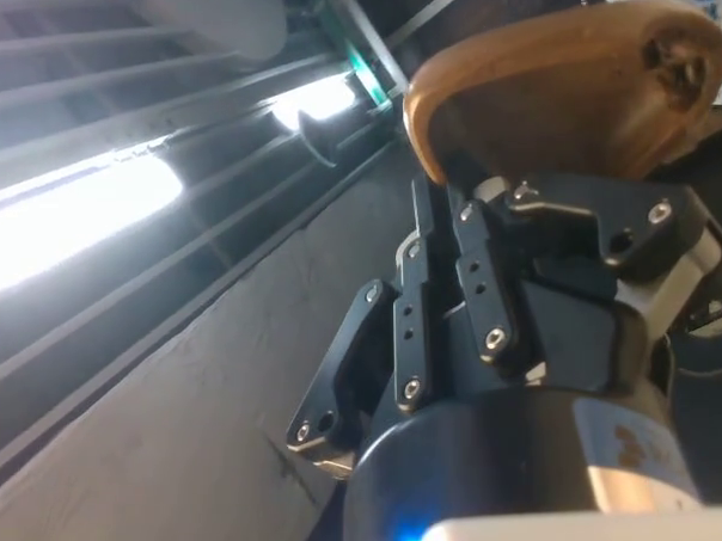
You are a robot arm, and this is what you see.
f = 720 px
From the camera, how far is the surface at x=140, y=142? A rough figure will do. I'd say 101 in.
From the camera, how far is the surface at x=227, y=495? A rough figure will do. I'd say 84 in.
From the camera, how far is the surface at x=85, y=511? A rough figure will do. I'd say 70 in.
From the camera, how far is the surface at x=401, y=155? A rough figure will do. I'd say 179 in.
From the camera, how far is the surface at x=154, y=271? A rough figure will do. I'd say 95 in.
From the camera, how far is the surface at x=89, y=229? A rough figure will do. I'd say 87 in.
